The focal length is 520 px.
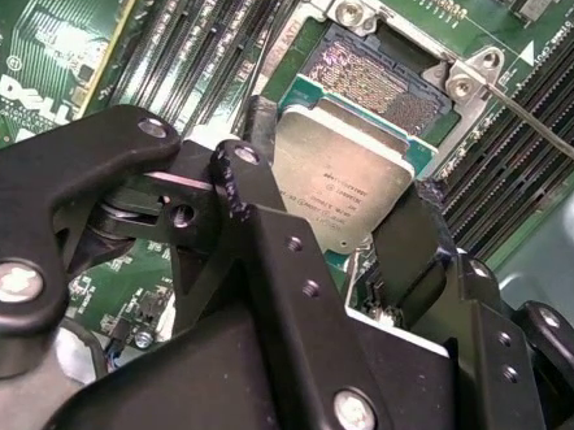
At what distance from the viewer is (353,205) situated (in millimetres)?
153

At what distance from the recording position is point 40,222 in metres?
0.073

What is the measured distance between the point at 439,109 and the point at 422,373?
0.382 ft

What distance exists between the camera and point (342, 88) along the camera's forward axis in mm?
176

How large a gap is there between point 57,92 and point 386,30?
11.6 centimetres

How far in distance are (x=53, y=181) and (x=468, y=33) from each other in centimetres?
14.1

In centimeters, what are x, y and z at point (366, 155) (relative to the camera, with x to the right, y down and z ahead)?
(2.3, -1.7, 14.4)

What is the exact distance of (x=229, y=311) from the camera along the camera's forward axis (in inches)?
3.18

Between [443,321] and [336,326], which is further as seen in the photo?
[443,321]

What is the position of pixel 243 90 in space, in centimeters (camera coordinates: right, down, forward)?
(-1.5, -4.4, 17.9)

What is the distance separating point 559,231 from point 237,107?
0.438ft

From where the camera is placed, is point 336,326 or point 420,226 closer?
point 336,326

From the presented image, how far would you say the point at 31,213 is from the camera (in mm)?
73

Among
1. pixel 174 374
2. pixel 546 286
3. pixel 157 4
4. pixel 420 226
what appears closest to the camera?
pixel 174 374

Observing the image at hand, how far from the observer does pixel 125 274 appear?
0.223 m

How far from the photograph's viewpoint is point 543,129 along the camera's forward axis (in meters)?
0.153

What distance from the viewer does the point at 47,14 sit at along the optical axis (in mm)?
168

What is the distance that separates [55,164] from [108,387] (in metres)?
0.041

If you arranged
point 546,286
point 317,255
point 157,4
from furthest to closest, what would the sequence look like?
1. point 546,286
2. point 157,4
3. point 317,255

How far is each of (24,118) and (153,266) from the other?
7.7 centimetres

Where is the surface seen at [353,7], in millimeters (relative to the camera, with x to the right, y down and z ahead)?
(21, -66, 160)

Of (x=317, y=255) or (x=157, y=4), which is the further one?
(x=157, y=4)

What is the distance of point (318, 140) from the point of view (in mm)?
143
